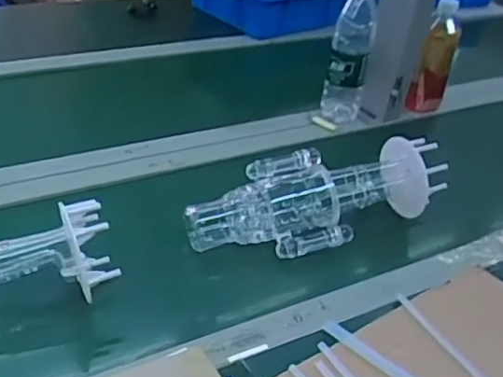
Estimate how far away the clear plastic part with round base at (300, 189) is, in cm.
75.8
